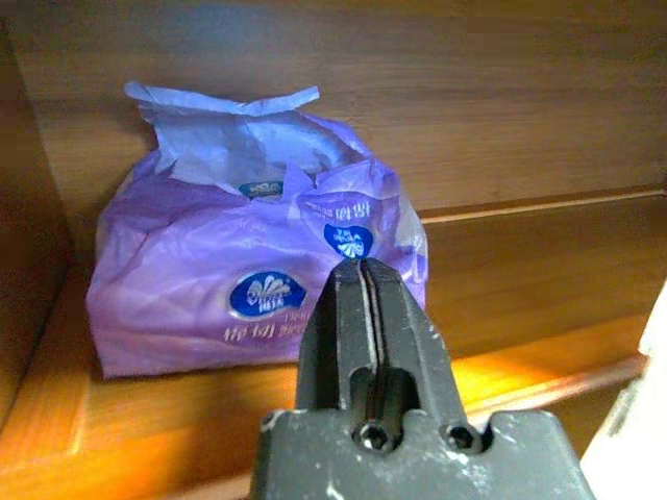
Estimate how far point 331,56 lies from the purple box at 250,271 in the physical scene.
About 17.2 centimetres.

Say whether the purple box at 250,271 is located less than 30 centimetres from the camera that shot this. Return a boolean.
True

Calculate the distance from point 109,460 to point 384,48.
About 25.6 centimetres.

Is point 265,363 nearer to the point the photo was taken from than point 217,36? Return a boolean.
True

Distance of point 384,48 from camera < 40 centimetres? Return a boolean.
True

